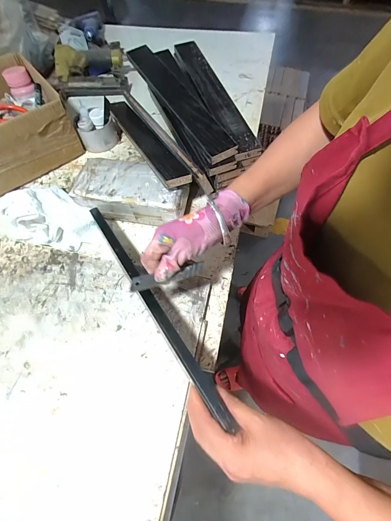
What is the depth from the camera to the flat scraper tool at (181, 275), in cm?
33.2
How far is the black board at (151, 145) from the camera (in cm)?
54.8
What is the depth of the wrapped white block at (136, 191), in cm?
49.6
